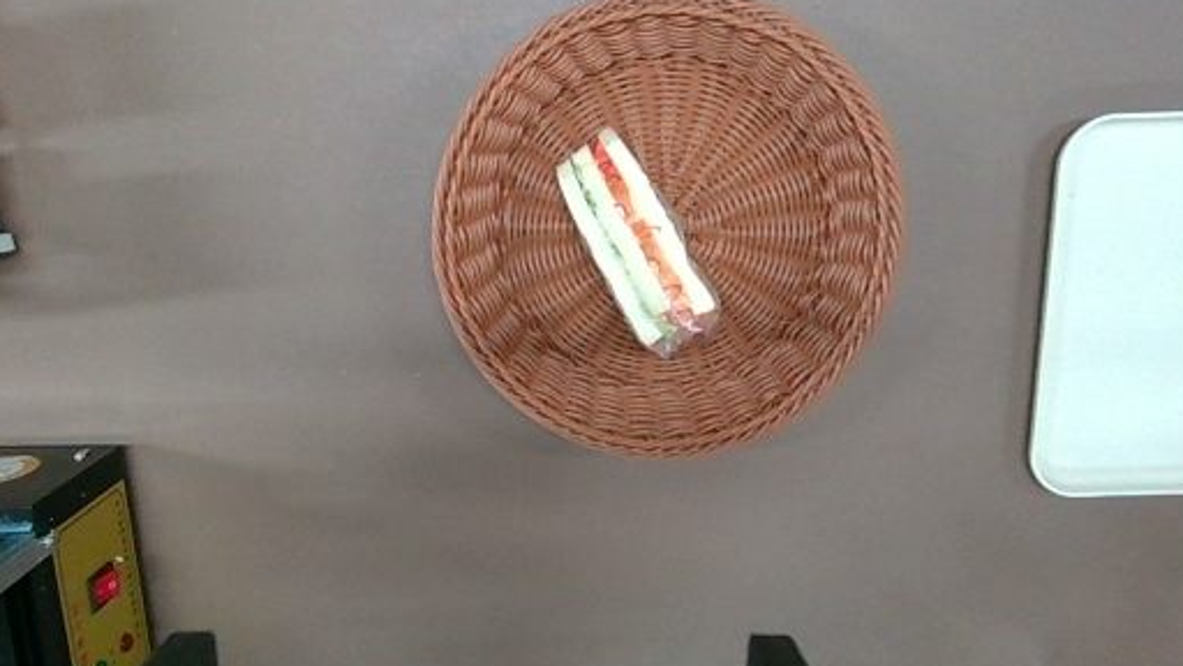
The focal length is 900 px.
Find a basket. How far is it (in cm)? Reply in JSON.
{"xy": [779, 98], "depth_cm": 57.4}
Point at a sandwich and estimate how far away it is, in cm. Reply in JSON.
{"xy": [634, 243], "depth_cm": 52.6}
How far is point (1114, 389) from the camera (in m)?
0.626
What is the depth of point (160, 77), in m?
0.601
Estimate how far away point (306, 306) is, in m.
0.635
